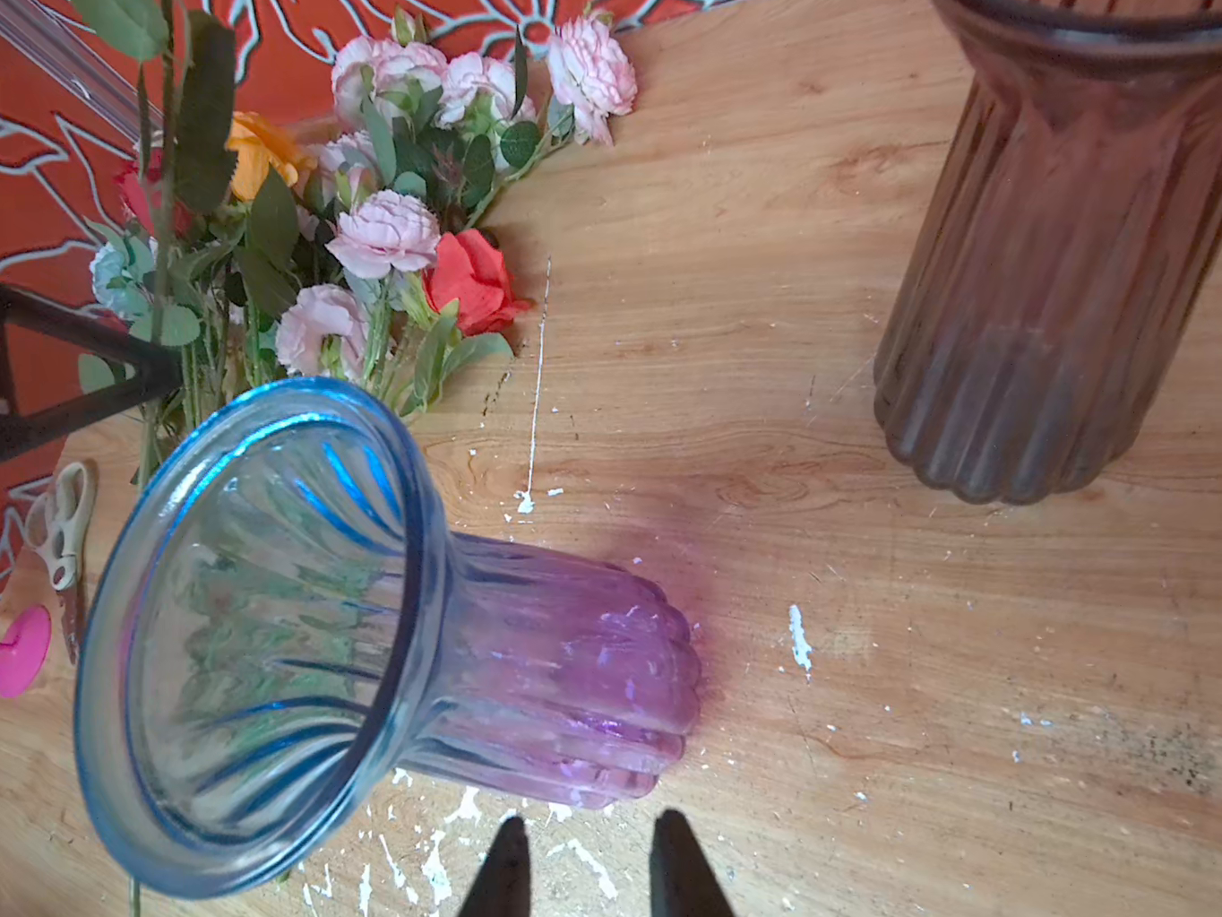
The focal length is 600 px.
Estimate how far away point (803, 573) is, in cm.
29.8
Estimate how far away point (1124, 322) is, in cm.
17.4
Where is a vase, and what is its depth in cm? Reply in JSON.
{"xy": [418, 623], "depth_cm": 11.3}
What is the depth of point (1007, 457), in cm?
23.7
